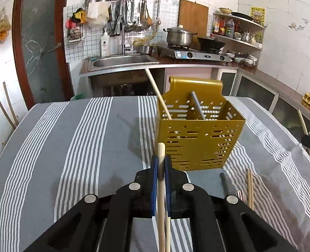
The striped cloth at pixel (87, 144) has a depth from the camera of 31.2 cm.
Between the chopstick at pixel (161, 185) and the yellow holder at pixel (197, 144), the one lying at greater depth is the yellow holder.
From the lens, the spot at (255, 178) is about 24.9 cm away.
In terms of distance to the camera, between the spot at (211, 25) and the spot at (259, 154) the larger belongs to the spot at (211, 25).
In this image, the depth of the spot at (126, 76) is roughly 97.9 cm.
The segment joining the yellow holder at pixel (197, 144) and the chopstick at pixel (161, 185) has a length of 14.1 cm.
